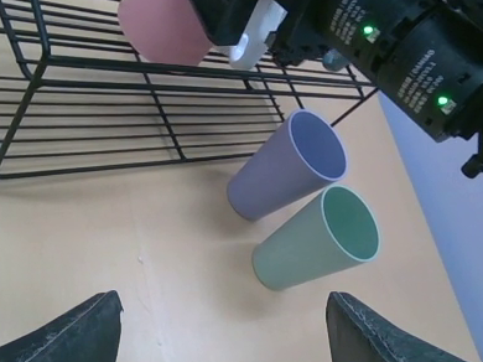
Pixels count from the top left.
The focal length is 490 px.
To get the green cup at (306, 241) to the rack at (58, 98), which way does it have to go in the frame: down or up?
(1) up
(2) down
1
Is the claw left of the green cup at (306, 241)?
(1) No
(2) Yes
2
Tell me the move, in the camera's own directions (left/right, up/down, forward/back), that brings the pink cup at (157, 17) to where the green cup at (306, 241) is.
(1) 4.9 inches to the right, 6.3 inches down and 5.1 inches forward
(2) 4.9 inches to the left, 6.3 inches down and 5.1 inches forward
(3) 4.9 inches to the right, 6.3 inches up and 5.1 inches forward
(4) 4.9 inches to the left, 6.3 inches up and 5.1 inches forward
1
